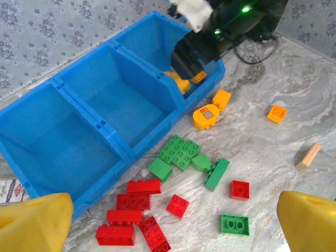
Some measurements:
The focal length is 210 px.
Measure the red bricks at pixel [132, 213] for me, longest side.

6.6 centimetres

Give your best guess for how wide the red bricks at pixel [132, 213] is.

2.1 centimetres

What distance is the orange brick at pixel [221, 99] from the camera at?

48.3 centimetres

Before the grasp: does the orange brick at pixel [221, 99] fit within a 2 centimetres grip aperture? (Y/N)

N

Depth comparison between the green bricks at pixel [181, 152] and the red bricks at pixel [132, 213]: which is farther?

The green bricks

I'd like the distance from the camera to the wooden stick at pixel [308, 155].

40.9 centimetres

